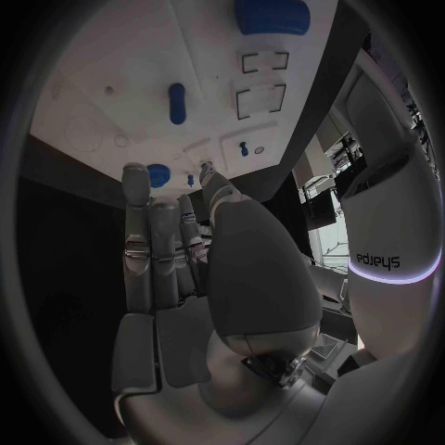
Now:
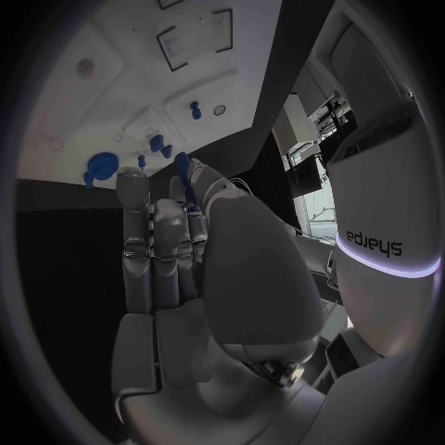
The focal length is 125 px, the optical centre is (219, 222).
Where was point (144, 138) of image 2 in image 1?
[198, 162]
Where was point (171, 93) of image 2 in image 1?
[229, 132]
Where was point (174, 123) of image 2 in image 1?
[224, 155]
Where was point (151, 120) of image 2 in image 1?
[208, 149]
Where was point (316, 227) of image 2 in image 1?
[330, 262]
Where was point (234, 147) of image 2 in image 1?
[261, 180]
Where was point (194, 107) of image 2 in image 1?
[242, 146]
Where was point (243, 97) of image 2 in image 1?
[277, 142]
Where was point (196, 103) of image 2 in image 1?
[244, 143]
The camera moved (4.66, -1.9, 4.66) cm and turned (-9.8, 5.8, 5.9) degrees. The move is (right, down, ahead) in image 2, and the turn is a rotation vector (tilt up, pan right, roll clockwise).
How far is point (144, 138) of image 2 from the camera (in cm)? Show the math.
Match in image 1: (198, 162)
Lens distortion: too large to triangulate
Estimated depth ≈ 16.8 cm
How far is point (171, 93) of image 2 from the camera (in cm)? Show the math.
Match in image 1: (229, 132)
Lens distortion: too large to triangulate
Estimated depth ≈ 12.2 cm
